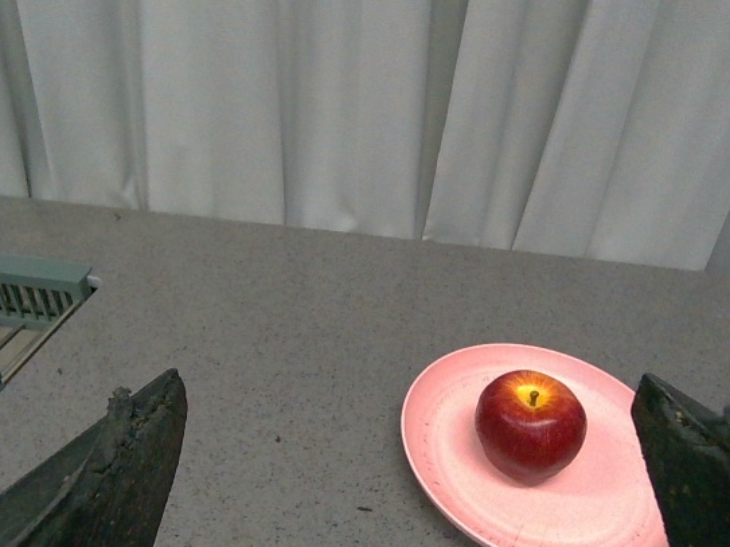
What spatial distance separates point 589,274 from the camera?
71.8 centimetres

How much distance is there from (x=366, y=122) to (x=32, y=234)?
1.603ft

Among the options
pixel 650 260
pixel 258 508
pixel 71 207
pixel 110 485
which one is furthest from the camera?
pixel 71 207

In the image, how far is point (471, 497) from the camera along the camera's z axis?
15.91 inches

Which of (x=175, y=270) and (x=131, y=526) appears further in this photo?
(x=175, y=270)

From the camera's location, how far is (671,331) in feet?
2.034

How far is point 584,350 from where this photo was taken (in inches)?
22.78

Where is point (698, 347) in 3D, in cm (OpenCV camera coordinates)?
(37.0, 8.2, 59.5)

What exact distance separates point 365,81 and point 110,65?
1.137ft

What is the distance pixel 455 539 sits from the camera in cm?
37.6

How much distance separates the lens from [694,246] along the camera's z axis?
72.7 cm

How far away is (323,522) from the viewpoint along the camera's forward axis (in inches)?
15.05

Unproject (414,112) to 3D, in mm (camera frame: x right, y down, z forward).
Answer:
(62, -201, 677)

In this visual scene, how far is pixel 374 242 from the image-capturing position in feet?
2.517

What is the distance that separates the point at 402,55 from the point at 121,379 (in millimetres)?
475

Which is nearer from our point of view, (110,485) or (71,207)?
(110,485)

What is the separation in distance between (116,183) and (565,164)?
63.7 cm
